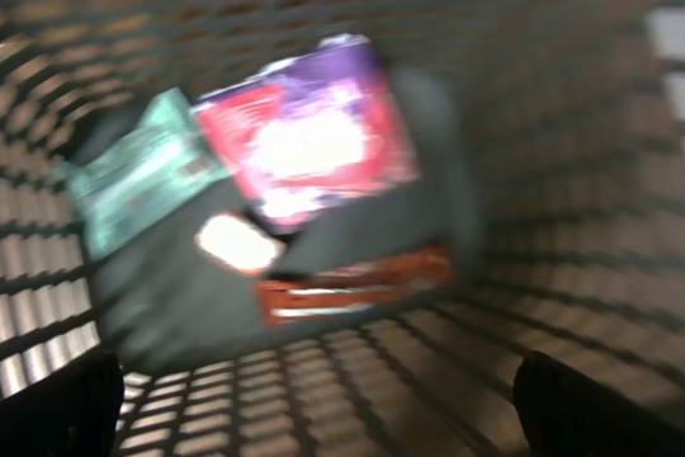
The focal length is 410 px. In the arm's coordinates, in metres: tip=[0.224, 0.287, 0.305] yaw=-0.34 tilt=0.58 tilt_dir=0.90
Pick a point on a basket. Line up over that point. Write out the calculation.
Basket: pixel (581, 75)
Spot straight below the gripper: (249, 295)
Error right in the picture ≈ 0.192 m
Error up in the picture ≈ 0.146 m
Picture right, in the arm's axes = (cos(yaw), sin(yaw)) = (cos(-0.34), sin(-0.34)) = (0.943, -0.333)
Picture up, in the arm's axes = (-sin(yaw), cos(yaw)) = (0.333, 0.943)
Move = error right × picture right + error up × picture up = 0.192 × (0.943, -0.333) + 0.146 × (0.333, 0.943) = (0.230, 0.074) m
Goal = tip + move = (0.224, 0.287) + (0.230, 0.074) = (0.454, 0.361) m
Distance to move = √(0.230² + 0.074²) = 0.242 m
Lined up already (within 0.02 m)? 0.242 ≥ 0.02, so no
